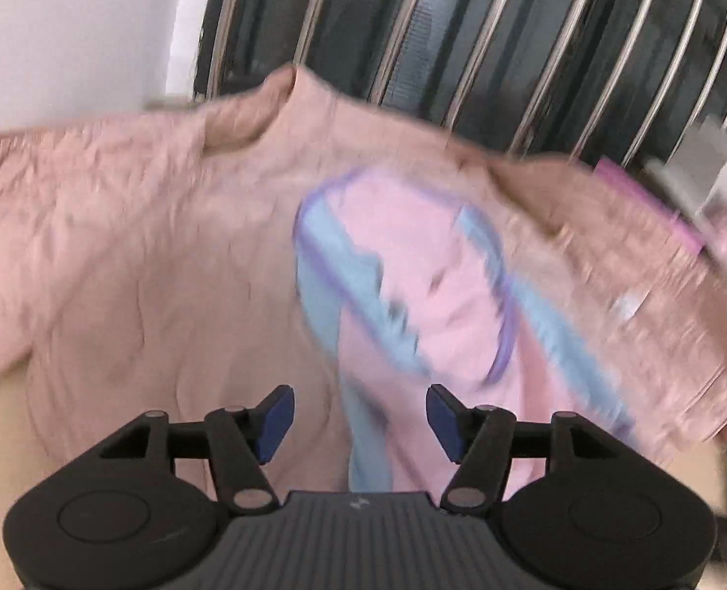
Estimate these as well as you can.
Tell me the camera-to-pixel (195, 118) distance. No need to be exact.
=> I'd estimate 31 centimeters.
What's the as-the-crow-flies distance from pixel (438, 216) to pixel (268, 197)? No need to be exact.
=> Estimated: 19 centimeters.
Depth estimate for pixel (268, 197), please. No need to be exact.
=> That's 33 centimeters.
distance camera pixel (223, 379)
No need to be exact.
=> Roughly 18 centimeters from the viewpoint.
